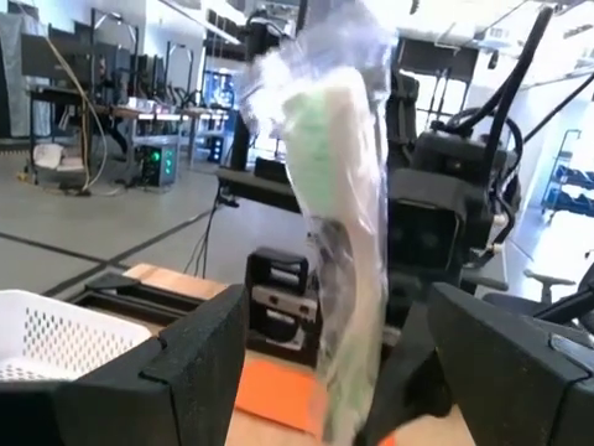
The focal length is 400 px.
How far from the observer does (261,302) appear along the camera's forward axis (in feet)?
0.793

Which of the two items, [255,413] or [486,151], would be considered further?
[255,413]

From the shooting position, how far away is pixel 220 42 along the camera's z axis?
205.79 inches

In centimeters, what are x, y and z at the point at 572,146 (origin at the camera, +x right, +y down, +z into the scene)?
(321.4, -88.8, 462.1)

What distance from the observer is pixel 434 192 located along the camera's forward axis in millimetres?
207

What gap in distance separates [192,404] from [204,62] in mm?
5689

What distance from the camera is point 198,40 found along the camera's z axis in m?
5.132

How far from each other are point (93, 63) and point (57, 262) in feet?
8.045

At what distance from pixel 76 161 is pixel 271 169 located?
391.1 cm

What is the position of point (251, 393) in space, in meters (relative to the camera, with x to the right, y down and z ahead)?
(-0.054, 0.205, 0.479)

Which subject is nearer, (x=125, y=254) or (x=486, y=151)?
(x=486, y=151)

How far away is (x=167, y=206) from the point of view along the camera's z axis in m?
4.092

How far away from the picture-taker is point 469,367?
8.4 centimetres

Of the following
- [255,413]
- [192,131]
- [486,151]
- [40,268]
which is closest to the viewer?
[486,151]

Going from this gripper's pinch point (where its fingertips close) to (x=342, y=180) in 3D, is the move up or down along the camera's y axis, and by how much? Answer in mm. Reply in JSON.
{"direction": "up", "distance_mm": 33}

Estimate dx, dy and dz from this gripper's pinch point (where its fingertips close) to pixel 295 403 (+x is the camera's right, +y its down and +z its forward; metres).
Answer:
(-0.013, 0.195, 0.366)

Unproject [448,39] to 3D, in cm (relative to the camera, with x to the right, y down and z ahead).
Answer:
(174.6, -211.4, 459.0)

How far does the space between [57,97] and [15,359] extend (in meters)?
4.327

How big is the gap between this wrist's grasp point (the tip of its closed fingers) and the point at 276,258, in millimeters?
136

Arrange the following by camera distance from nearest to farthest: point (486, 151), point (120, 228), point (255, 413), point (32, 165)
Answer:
point (486, 151), point (255, 413), point (120, 228), point (32, 165)

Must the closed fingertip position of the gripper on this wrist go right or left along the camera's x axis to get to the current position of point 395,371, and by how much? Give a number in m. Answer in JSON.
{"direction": "right", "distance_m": 0.029}

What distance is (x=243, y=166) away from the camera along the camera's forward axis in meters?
1.150

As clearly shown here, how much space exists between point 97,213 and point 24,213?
1.772ft

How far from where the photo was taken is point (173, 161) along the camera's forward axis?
16.132 feet

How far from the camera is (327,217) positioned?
0.127m

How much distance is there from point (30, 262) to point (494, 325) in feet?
9.763

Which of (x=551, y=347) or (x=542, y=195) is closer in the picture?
(x=551, y=347)
